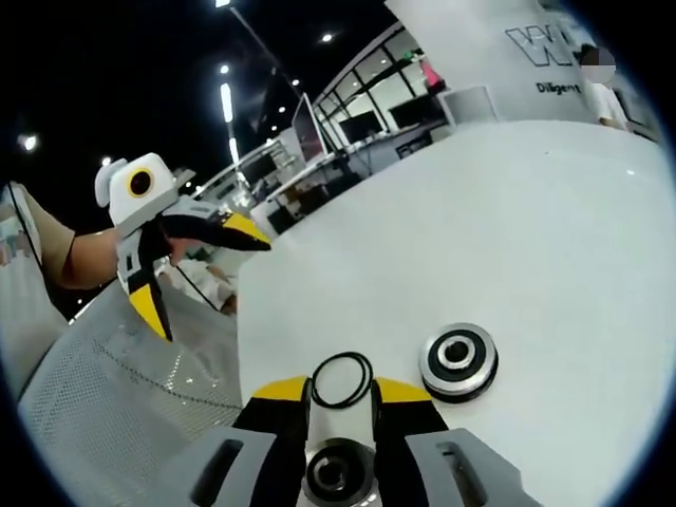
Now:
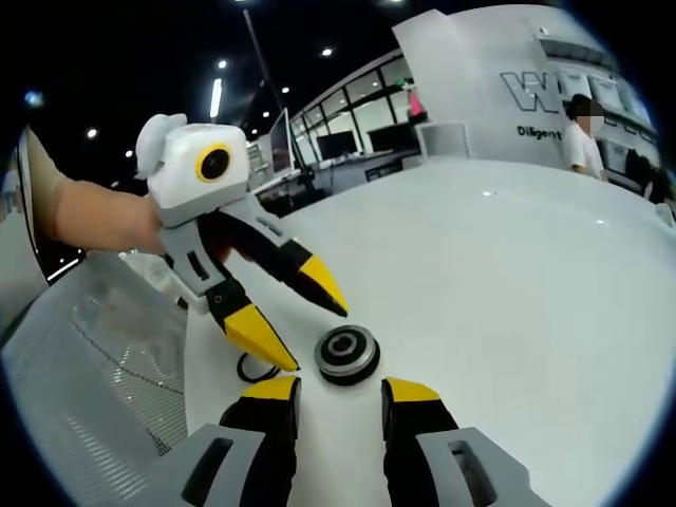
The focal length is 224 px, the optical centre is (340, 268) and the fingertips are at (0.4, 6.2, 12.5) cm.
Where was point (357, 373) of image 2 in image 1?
[474, 390]
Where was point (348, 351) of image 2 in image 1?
[464, 361]
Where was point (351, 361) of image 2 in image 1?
[469, 375]
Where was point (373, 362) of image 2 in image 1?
[492, 371]
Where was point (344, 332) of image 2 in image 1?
[456, 334]
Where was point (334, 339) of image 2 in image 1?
[445, 344]
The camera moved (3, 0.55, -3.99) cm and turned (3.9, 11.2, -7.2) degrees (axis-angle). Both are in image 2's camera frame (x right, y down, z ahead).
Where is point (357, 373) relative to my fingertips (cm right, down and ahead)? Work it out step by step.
In image 1: (474, 390)
Lens distortion: too large to triangulate
Estimated depth ≈ 12.9 cm
Right of the camera ≈ 1.1 cm
Down from the camera ≈ 6.6 cm
Offset = (right, down, depth) - fingertips = (1.1, 6.6, 12.9) - (0.4, 6.2, 12.5) = (0.7, 0.4, 0.4) cm
Would the fingertips close on that exact spot? yes
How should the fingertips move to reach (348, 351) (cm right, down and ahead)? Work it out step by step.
In image 1: (464, 361)
Lens distortion: too large to triangulate
Estimated depth ≈ 13.6 cm
Right of the camera ≈ 0.5 cm
Down from the camera ≈ 5.3 cm
Offset = (right, down, depth) - fingertips = (0.5, 5.3, 13.6) - (0.4, 6.2, 12.5) = (0.1, -0.9, 1.1) cm
Would the fingertips close on that exact spot? maybe
